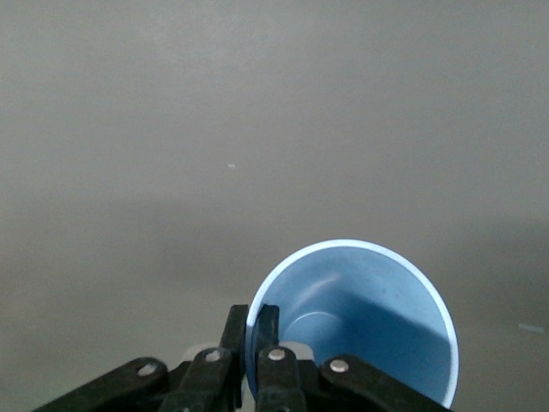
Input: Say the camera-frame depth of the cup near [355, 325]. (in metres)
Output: It's roughly 0.210 metres from the lens.
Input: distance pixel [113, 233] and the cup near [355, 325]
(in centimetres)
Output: About 48.1 centimetres, straight-line.
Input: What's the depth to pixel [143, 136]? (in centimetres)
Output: Maybe 53.6 centimetres.
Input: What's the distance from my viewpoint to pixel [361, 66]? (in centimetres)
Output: Maybe 43.6 centimetres.
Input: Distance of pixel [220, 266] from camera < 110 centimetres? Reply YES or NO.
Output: YES.
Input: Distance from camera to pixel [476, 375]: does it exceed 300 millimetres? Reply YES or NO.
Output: YES.
